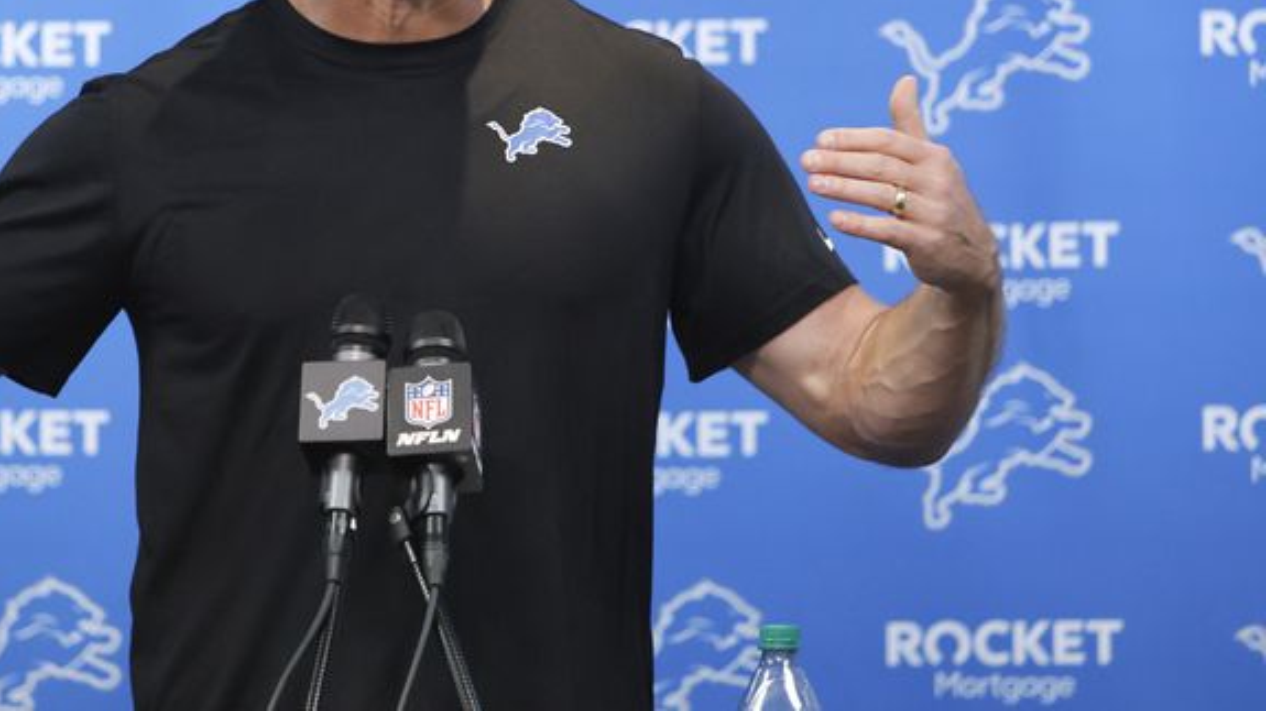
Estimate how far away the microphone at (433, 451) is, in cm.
879.2
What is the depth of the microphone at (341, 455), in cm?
879.7
